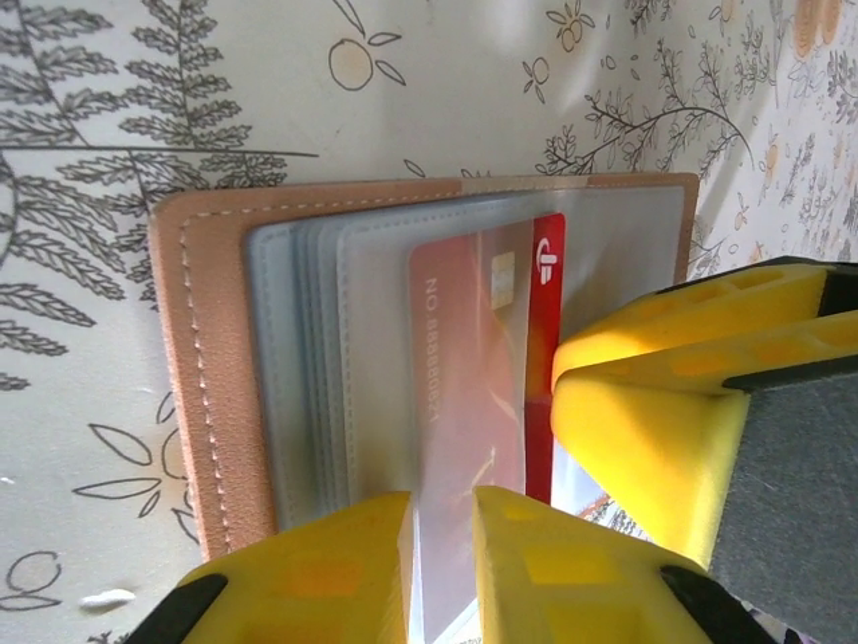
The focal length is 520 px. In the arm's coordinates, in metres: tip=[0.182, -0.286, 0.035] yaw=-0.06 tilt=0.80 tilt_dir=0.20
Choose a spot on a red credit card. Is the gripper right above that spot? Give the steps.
Red credit card: at (484, 322)
Spot straight below the gripper: (408, 493)
Gap right in the image ~ 0.022 m
Gap up in the image ~ 0.029 m
Image right, in the arm's axes = (cos(yaw), sin(yaw)) = (cos(-0.06), sin(-0.06)) = (0.998, -0.060)
Image up, in the arm's axes = (-sin(yaw), cos(yaw)) = (0.060, 0.998)
Move = gap right * image right + gap up * image up = 0.022 * (0.998, -0.060) + 0.029 * (0.060, 0.998) = (0.024, 0.028) m
New position = tip + move = (0.182, -0.286) + (0.024, 0.028) = (0.206, -0.258) m
Length of the move = sqrt(0.024**2 + 0.028**2) = 0.037 m
Lined up (within 0.02 m)? 0.037 >= 0.02, so no
